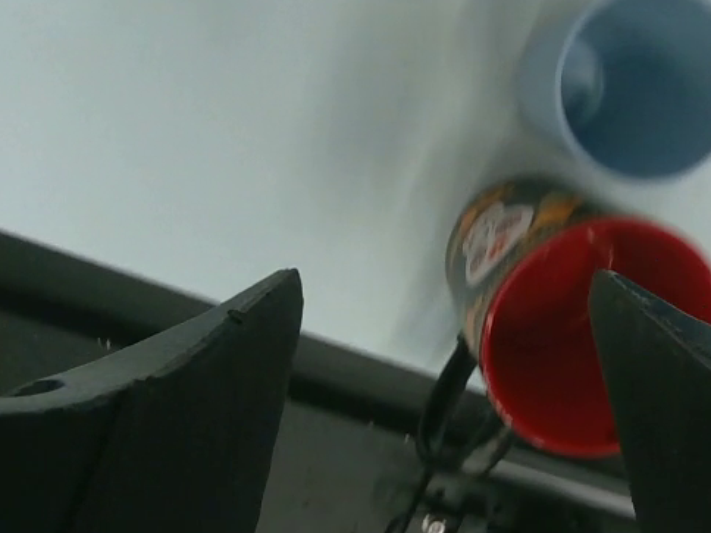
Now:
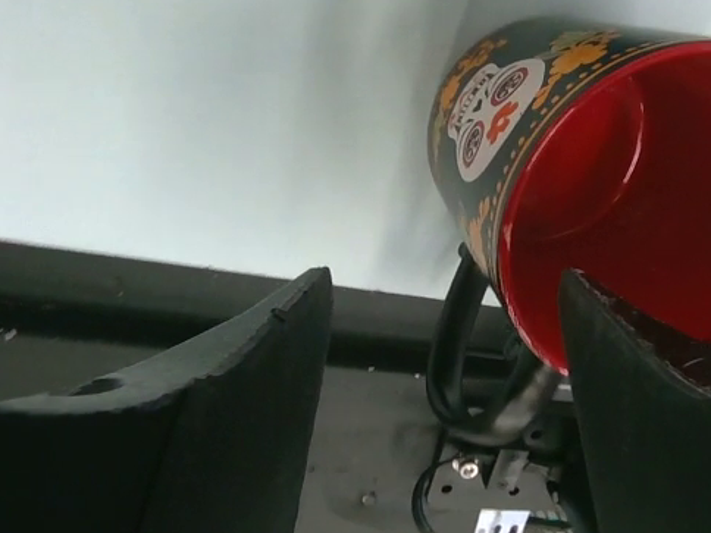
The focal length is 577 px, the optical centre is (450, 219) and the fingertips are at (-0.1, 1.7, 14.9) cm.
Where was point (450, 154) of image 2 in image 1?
[461, 263]
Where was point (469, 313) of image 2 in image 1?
[456, 388]
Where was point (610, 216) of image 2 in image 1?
[575, 335]
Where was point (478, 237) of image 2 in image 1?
[471, 325]
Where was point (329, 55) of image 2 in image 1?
[386, 180]
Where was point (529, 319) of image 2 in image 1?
[502, 391]
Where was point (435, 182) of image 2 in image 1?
[447, 283]
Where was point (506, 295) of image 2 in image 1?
[484, 368]
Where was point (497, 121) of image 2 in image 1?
[496, 245]
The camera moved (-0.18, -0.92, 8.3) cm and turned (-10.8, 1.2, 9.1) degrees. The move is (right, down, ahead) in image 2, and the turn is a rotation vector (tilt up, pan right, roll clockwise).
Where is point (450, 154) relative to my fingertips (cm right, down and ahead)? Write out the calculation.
Same point in image 1: (461, 263)
Lens distortion: small
With the camera's turn undone = (461, 263) rotated by (10.8, -1.2, -9.1) degrees = (447, 153)
Parallax in x = 447 − 450 = -3 px, too small to triangulate
Depth ≈ 19.8 cm
Right of the camera = (x − centre x) × depth / focal length = (450 − 450) × 19.8 / 577 = 0.0 cm
Down from the camera = (y − centre y) × depth / focal length = (154 − 219) × 19.8 / 577 = -2.2 cm
Offset = (right, down, depth) − fingertips = (0.0, -2.2, 19.8) − (-0.1, 1.7, 14.9) = (0.1, -3.9, 4.9) cm
Between the fingers? no
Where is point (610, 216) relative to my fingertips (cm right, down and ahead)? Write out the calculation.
Same point in image 1: (575, 335)
Lens distortion: small
With the camera's turn undone = (575, 335) rotated by (10.8, -1.2, -9.1) degrees = (568, 205)
Parallax in x = 568 − 610 = -42 px
Pixels from centre = 568 − 450 = 118 px
Depth = (focal length × move right − pixels from centre × move ahead) / parallax = (577 × (-0.18) − 118 × 8.3) / (-42) = (-103.86 − 979.4) / (-42) = -1083.26 / (-42) = 25.8 cm
Right of the camera = (x − centre x) × depth / focal length = (610 − 450) × 25.8 / 577 = 7.2 cm
Down from the camera = (y − centre y) × depth / focal length = (216 − 219) × 25.8 / 577 = -0.1 cm
Offset = (right, down, depth) − fingertips = (7.2, -0.1, 25.8) − (-0.1, 1.7, 14.9) = (7.3, -1.8, 10.9) cm
Between the fingers? no
